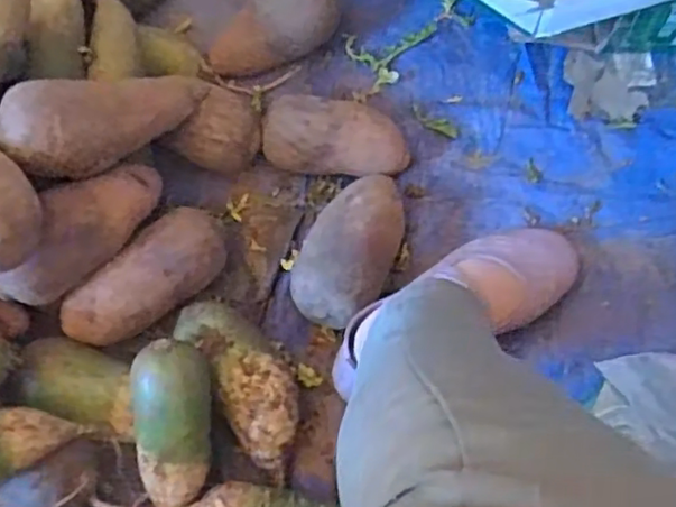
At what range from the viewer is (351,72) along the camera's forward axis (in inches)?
28.55

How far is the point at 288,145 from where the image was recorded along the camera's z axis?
2.130ft

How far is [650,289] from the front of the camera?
646 millimetres

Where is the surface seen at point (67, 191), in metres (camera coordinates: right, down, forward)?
(-0.213, -0.049, 0.587)

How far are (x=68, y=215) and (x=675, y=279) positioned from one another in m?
0.516

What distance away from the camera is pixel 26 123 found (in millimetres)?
550

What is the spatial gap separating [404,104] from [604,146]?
0.630 ft

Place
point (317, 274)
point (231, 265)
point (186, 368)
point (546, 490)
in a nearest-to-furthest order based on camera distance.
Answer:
point (546, 490)
point (186, 368)
point (317, 274)
point (231, 265)

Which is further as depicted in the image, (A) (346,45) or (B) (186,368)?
(A) (346,45)

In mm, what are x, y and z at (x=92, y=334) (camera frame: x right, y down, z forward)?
(-198, 66, 600)

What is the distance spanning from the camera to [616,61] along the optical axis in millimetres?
707

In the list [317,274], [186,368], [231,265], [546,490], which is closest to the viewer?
[546,490]

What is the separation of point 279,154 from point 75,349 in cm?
23.9

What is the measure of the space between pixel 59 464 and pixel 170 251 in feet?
0.608

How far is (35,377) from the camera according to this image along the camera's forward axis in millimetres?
594

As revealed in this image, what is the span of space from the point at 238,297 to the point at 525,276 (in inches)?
9.90

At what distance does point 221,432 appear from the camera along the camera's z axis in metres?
0.601

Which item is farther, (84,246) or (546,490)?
(84,246)

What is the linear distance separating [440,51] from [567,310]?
0.277 m

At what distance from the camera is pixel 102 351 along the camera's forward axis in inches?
24.37

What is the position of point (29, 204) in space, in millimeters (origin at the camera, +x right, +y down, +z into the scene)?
(-208, -33, 502)

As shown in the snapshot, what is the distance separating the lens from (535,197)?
26.65 inches

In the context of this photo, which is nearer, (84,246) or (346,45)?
(84,246)
